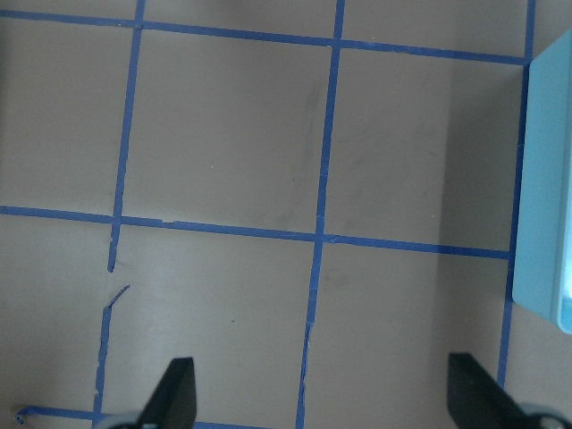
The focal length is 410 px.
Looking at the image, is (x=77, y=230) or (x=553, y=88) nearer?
(x=553, y=88)

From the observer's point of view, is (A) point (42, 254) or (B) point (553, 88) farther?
(A) point (42, 254)

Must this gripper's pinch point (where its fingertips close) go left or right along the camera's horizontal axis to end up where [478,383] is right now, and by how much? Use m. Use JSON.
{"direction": "right", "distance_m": 0.045}

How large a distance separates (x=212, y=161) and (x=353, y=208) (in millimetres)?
182

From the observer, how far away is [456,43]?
0.509 meters

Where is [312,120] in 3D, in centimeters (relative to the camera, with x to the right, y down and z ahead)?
(2.6, -11.2, 50.6)

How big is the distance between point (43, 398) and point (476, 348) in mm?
531

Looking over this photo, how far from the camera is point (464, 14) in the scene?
20.05 inches

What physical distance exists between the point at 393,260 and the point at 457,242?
8.1 centimetres

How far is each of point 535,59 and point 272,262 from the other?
1.310ft

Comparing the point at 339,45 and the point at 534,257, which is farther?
the point at 339,45

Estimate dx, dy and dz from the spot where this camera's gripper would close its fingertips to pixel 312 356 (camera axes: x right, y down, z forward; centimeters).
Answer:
(1.5, 11.6, 34.3)

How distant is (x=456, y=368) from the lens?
0.138 metres

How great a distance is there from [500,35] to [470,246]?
0.264 meters

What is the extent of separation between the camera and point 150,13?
0.505 metres

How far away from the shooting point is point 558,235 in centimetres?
41.6

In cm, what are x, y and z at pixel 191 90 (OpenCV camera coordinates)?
(-12.2, -14.8, 50.4)

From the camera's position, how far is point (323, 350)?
0.503m

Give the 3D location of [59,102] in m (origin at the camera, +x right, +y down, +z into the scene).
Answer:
(-0.282, -0.133, 0.501)

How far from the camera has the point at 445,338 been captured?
505 mm

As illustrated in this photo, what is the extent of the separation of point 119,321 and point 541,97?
1.847ft

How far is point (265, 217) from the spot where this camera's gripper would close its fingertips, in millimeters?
351

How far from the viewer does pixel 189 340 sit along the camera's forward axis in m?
0.501

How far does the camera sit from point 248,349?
502 millimetres

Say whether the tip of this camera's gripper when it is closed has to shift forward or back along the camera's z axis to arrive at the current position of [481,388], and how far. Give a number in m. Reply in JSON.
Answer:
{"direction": "back", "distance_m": 0.039}
